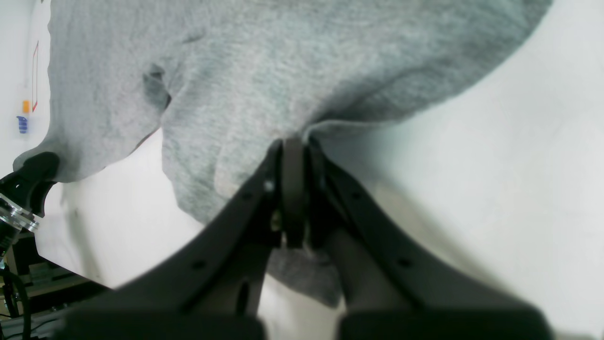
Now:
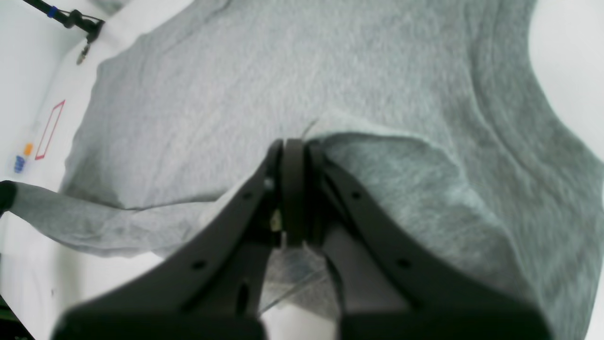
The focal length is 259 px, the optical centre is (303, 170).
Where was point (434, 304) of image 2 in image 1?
on the gripper
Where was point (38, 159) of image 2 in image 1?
[34, 104]
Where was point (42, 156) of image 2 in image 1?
[35, 99]
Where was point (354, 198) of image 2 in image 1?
on the gripper
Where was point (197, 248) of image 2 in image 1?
on the gripper
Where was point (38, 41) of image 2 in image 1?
out of view
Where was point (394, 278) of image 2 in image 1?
on the gripper
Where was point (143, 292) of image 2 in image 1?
on the gripper
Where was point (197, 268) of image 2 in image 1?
on the gripper
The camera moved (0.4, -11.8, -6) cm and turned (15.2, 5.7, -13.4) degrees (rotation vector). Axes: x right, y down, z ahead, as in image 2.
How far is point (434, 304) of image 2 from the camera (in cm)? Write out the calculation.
Match in image 1: it moves with the camera, so can't triangulate
Depth: about 4.8 cm
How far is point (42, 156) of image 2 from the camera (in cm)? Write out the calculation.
Match in image 1: (35, 99)
Lens distortion: small
Corrected for the turn = (35, 99) rotated by (-15.2, -5.7, 13.4) degrees = (16, 100)
Parallax in y = 100 - 156 = -56 px
Pixels from centre = 100 - 170 = -70 px
Depth = (focal length * move down - pixels from centre * move ahead) / parallax = (259 * (-11.8) - (-70) * (-6)) / (-56) = (-3056.2 - 420) / (-56) = -3476.2 / (-56) = 62.1 cm
